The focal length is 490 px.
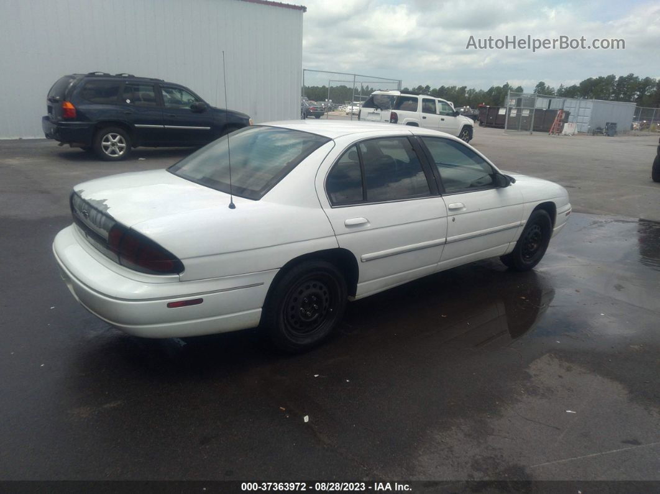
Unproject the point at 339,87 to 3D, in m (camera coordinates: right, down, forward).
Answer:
(0.38, -6.30, 19.47)

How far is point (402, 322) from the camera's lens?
165 inches

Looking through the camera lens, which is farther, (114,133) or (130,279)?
(114,133)

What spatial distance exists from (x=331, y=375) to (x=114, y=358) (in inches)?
58.4

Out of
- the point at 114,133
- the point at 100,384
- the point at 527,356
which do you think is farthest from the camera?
the point at 114,133

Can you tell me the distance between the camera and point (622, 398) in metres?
3.26

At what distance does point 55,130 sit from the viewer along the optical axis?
10227 mm

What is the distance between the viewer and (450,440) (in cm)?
275

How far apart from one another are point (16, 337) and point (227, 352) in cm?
150

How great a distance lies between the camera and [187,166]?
4082mm

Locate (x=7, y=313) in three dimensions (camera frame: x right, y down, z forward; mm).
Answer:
(-2512, 518, 3850)

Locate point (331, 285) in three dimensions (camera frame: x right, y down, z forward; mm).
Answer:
(11, 280, 3586)

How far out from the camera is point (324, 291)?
357 centimetres

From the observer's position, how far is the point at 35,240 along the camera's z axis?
5598 millimetres

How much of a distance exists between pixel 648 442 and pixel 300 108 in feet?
55.5

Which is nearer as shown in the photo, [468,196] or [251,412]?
[251,412]

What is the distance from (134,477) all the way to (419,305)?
2890 millimetres

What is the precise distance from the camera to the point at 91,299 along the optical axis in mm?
2922

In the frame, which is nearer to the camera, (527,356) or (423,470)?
(423,470)

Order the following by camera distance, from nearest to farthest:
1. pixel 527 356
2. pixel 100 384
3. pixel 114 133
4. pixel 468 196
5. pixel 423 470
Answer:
pixel 423 470
pixel 100 384
pixel 527 356
pixel 468 196
pixel 114 133

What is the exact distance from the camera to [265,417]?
9.34ft

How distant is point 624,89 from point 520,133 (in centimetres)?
4790

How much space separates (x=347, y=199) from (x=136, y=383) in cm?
187
